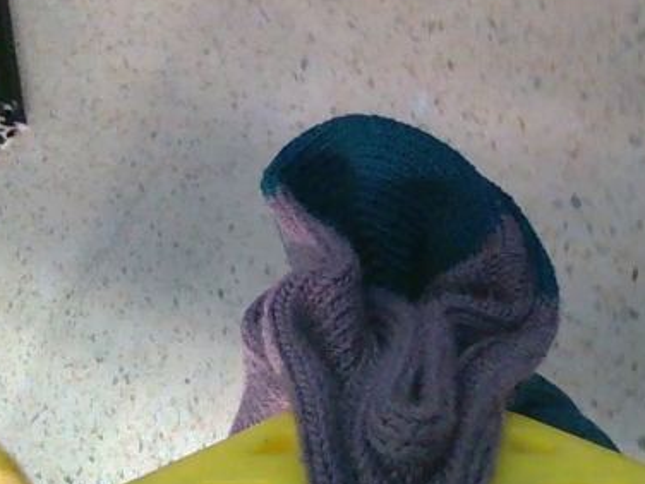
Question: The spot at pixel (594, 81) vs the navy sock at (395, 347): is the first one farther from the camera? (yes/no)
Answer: yes

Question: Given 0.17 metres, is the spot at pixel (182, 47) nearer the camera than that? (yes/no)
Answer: no

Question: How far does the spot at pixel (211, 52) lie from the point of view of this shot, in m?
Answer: 0.327 metres

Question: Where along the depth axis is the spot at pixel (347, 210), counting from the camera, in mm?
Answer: 109 millimetres

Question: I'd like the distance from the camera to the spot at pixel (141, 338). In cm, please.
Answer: 32.2 centimetres

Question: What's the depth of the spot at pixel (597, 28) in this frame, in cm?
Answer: 21.3 centimetres

